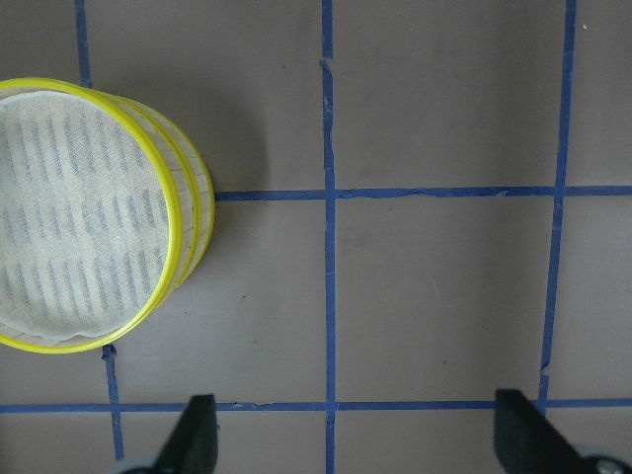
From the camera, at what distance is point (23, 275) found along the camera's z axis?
15.83 inches

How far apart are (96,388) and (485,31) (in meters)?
0.558

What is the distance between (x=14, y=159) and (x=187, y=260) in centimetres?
16.5

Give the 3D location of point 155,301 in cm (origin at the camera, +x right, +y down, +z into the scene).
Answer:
(-13.0, 5.2, 36.7)

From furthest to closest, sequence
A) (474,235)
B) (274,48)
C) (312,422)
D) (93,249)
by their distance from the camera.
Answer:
(312,422) → (474,235) → (274,48) → (93,249)

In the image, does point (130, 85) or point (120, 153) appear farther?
point (130, 85)

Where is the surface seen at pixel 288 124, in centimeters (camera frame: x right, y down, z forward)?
(-2.9, -11.3, 46.2)

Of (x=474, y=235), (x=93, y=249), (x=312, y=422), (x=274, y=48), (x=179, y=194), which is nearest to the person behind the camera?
(x=179, y=194)

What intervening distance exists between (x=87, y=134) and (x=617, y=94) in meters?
0.494

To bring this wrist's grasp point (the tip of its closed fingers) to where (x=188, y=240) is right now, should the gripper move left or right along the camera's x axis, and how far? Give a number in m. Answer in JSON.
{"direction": "left", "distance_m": 0.122}

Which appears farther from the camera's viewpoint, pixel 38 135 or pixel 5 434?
pixel 5 434

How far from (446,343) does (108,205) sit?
366 millimetres

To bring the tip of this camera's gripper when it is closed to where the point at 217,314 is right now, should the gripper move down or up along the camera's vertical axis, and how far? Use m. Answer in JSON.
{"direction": "down", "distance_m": 0.026}

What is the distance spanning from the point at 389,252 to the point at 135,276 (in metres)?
0.249

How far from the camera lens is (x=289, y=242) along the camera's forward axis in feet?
1.583

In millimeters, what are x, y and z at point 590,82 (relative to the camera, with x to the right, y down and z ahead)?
(268, -152, 450)

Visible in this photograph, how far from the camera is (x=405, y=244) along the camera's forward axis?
0.482 metres

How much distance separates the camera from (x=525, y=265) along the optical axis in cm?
48.3

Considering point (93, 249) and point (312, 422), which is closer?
point (93, 249)

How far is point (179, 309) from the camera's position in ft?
1.633

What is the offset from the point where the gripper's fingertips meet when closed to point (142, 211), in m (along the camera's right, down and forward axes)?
(-0.161, -0.079, 0.230)

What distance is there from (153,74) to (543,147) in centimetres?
39.6

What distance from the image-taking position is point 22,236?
0.397m

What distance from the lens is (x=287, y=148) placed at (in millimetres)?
466

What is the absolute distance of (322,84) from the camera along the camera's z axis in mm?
455

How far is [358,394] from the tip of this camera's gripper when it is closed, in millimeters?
372

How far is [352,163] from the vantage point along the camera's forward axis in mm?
467
